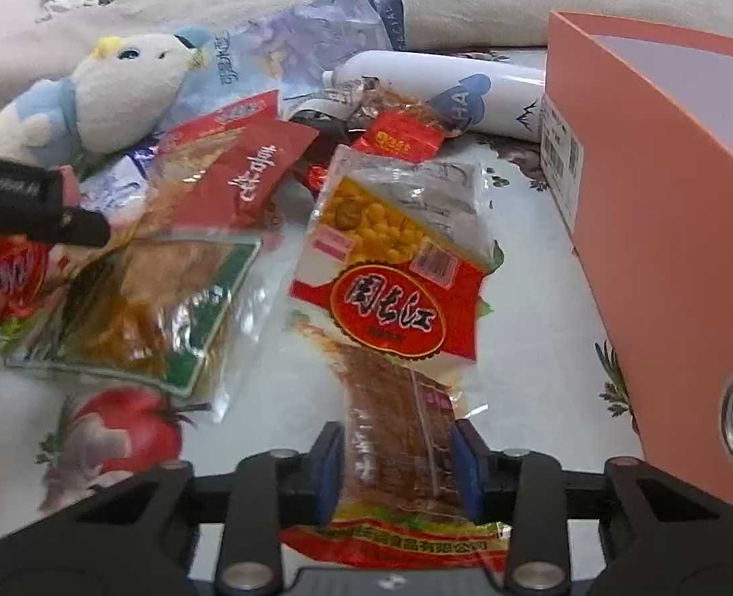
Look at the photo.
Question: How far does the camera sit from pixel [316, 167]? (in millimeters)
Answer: 299

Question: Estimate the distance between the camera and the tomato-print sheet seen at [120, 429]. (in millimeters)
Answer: 200

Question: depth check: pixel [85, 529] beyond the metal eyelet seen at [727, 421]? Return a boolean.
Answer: false

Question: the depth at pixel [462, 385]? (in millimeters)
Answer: 204

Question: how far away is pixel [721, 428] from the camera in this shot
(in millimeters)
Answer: 109

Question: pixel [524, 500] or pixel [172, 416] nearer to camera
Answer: pixel [524, 500]

